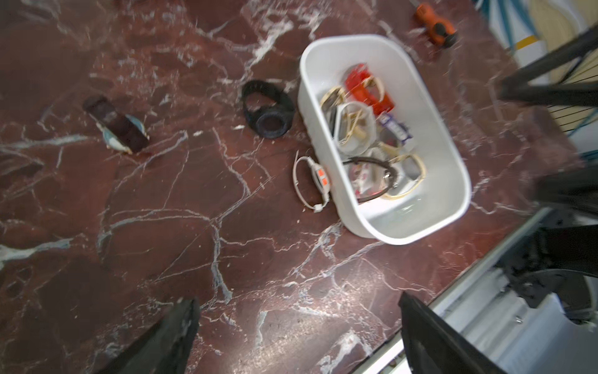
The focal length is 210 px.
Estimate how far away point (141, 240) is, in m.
0.213
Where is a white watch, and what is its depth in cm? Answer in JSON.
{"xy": [312, 181], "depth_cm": 27.7}
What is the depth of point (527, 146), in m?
0.403
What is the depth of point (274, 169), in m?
0.269
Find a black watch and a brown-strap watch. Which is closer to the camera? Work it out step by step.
Black watch: pixel (268, 110), depth ≈ 24.1 cm
Brown-strap watch: pixel (116, 125), depth ≈ 18.5 cm
Depths: 18.5 < 24.1
Answer: brown-strap watch
